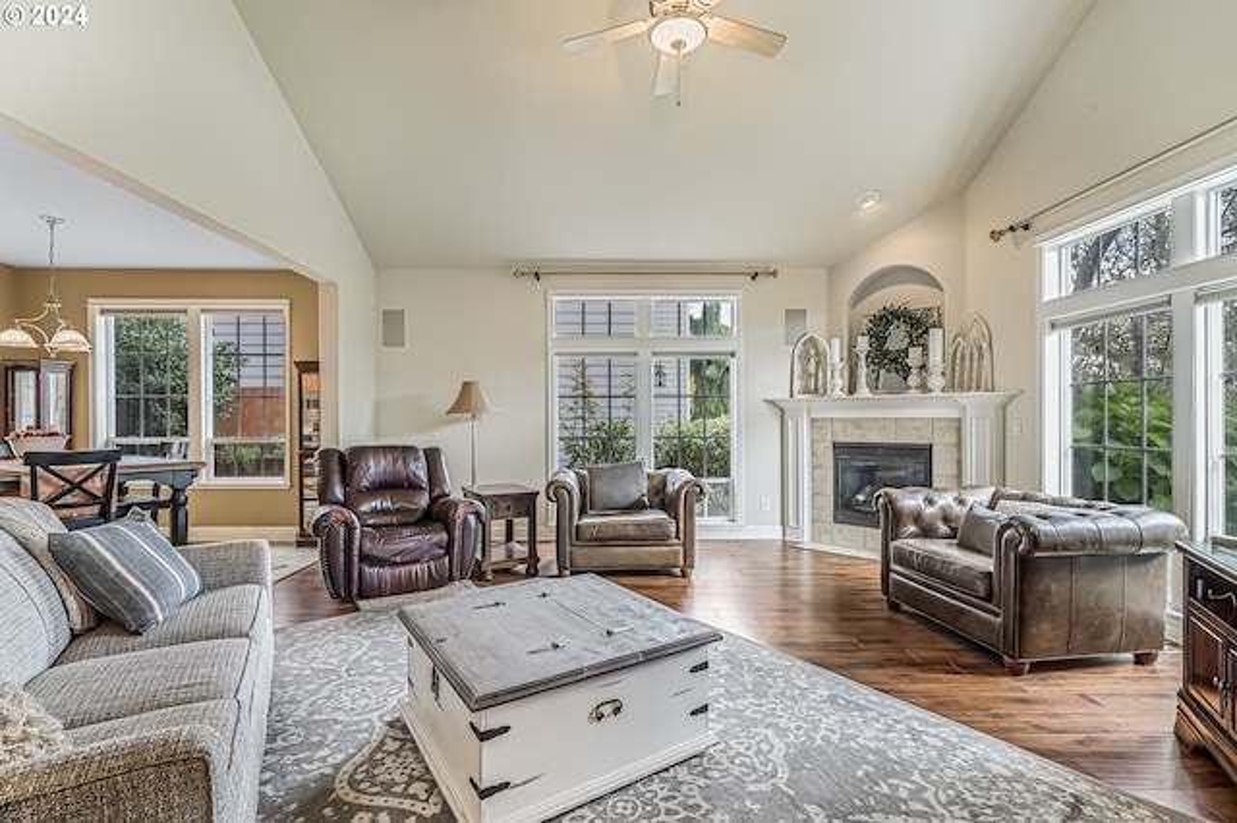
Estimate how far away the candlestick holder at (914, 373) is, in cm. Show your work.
Opposite edges: (915, 348), (914, 393)
Physical size ≈ 38.4 cm
Size in the image = √((915 − 914)² + (393 − 348)²) = 45 px
Focal length ≈ 600 px
Distance from the camera = focal length × physical size / size in the image = 600 × 38.4 / 45 = 512.0 cm
